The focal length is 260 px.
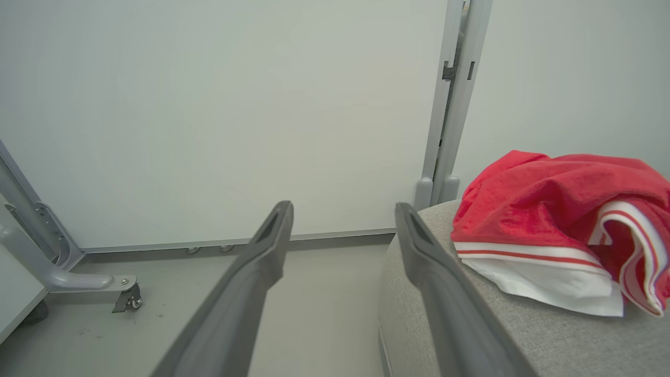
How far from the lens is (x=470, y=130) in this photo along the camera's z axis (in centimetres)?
58.7

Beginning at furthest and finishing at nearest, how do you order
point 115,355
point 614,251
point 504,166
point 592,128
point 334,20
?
point 592,128
point 115,355
point 334,20
point 504,166
point 614,251

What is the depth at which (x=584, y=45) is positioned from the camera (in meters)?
0.50

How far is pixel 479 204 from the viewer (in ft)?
0.86

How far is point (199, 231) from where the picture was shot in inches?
26.89

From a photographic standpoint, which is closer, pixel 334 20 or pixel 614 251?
pixel 614 251

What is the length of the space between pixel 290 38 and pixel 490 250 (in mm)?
467

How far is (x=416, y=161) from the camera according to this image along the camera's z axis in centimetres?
61.9

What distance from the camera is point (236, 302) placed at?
0.07 m

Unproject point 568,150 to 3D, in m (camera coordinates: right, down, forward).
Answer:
(0.589, -0.095, 0.623)

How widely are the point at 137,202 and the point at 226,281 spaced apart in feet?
2.36

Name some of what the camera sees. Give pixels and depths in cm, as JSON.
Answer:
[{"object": "garment", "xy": [544, 204], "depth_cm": 20.7}]

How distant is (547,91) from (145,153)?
0.90 metres

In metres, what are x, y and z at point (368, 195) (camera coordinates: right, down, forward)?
(0.088, 0.019, 0.658)

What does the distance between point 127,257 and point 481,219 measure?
0.95m

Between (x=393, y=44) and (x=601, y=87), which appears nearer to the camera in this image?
(x=393, y=44)

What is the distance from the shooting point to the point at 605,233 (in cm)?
18.4

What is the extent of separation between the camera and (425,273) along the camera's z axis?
0.259ft
